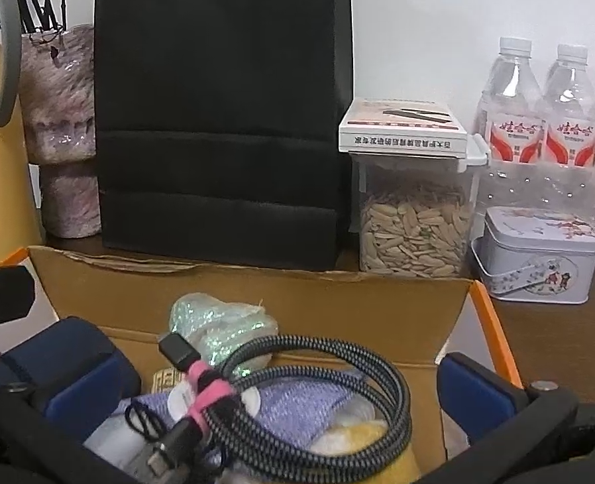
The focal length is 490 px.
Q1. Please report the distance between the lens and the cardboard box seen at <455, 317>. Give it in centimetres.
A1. 30.7

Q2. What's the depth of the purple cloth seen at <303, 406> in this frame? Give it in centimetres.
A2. 20.7

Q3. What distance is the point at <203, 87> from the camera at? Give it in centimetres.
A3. 43.4

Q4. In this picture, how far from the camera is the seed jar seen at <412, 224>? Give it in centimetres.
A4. 42.4

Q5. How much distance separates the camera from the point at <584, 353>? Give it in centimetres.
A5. 33.5

